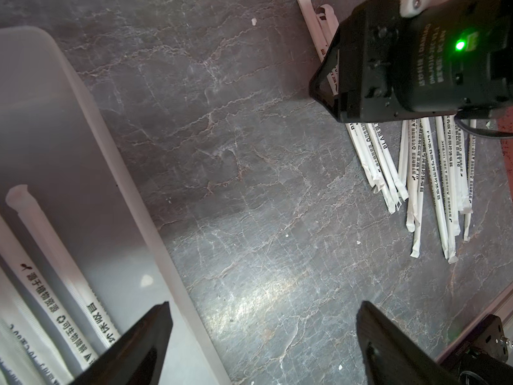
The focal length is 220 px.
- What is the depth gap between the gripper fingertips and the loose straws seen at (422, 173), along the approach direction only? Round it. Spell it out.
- Twenty-two centimetres
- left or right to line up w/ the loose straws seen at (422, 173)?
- Right
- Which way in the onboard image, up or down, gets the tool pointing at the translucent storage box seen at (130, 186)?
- Up
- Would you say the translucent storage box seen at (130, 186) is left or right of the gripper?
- Left
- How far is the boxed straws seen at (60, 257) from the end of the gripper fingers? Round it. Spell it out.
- Fourteen centimetres
